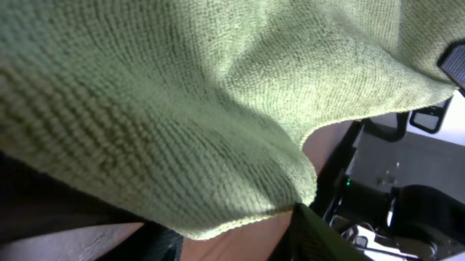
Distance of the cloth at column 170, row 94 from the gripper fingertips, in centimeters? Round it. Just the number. 5
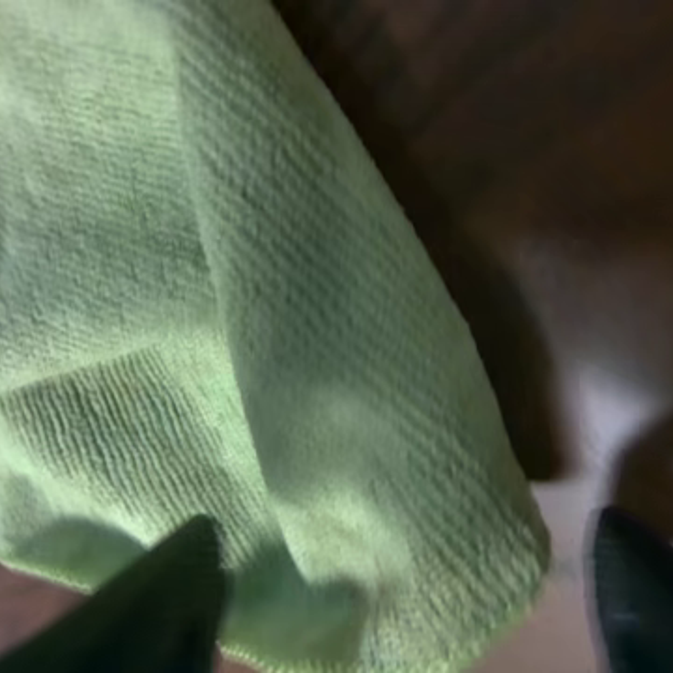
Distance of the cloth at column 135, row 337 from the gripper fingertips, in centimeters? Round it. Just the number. 8
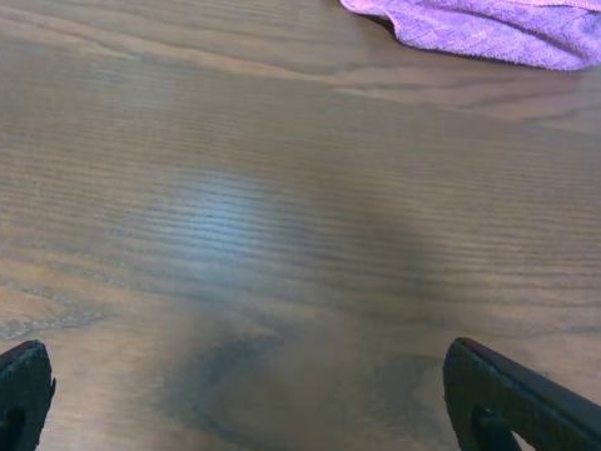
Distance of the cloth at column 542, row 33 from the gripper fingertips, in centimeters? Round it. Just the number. 36
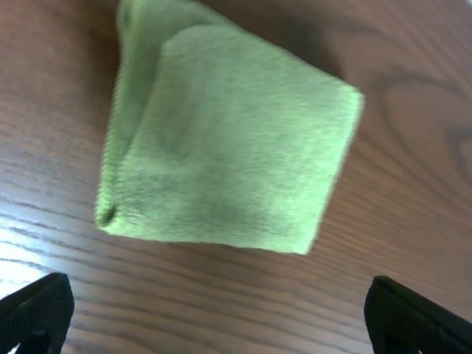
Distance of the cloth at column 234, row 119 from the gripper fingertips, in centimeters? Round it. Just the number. 10
